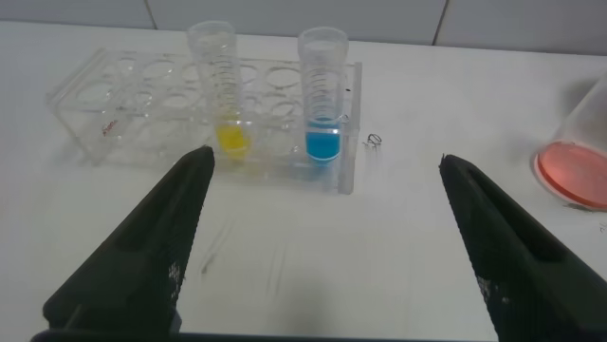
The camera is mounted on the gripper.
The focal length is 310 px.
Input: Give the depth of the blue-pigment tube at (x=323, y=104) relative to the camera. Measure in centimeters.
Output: approx. 21.5 centimeters
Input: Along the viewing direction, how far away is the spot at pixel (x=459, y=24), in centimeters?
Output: approx. 38.7 centimeters
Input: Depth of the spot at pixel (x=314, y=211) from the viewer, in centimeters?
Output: approx. 25.0 centimeters
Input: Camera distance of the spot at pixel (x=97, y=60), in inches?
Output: approx. 15.8 inches
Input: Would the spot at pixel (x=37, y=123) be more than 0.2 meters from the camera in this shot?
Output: yes
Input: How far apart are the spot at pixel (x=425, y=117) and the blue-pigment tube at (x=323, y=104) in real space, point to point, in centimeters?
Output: approx. 15.6 centimeters
